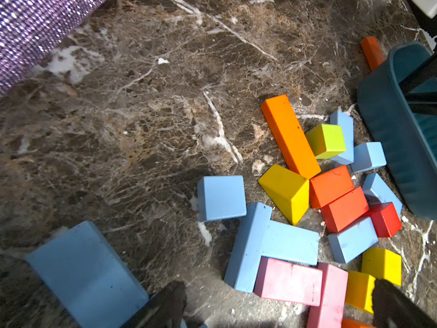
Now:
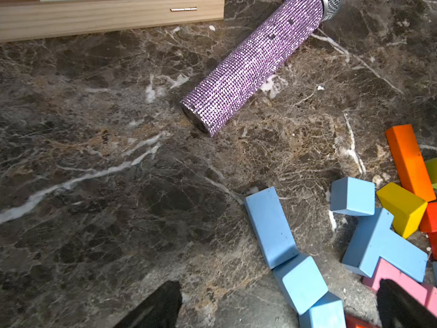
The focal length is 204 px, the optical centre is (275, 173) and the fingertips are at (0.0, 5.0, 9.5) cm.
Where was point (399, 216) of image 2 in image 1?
[282, 203]
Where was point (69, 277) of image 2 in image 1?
out of view
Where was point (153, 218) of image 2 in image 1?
out of view
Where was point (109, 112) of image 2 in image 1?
out of view
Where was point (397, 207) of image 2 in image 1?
[279, 193]
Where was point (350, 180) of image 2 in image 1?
[209, 181]
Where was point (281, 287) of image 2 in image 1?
out of view
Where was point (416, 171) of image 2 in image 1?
[297, 146]
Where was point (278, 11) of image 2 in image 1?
out of view
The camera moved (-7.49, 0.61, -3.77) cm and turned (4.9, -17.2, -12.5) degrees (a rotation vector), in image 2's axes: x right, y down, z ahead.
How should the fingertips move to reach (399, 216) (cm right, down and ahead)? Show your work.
Same point in image 1: (282, 203)
Lens distortion: small
With the camera's turn undone = (282, 203) rotated by (-4.9, 17.2, 12.5) degrees = (337, 231)
Shift in x = 337 − 399 = -62 px
Pixels from centre = 337 − 275 = 62 px
Depth = (focal length × move right − pixels from centre × move ahead) ÷ shift = (204 × (-7.49) − 62 × (-3.77)) ÷ (-62) = (-1527.96 − (-233.74)) ÷ (-62) = -1294.22 ÷ (-62) = 20.9 cm
Right of the camera ≈ 12.7 cm
Down from the camera ≈ 4.2 cm
From the fingertips = (right, down, depth) − fingertips = (12.7, 4.2, 20.9) − (0.0, 5.0, 9.5) = (12.7, -0.8, 11.4) cm
Between the fingers? no
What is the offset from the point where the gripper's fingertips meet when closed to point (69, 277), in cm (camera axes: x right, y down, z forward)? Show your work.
Same point in image 1: out of view, so can't triangulate
Depth by eye ≈ 14.4 cm
Right of the camera ≈ -14.6 cm
Down from the camera ≈ 6.9 cm
From the fingertips = (right, down, depth) − fingertips = (-14.6, 6.9, 14.4) − (0.0, 5.0, 9.5) = (-14.6, 1.9, 4.9) cm
Between the fingers? no
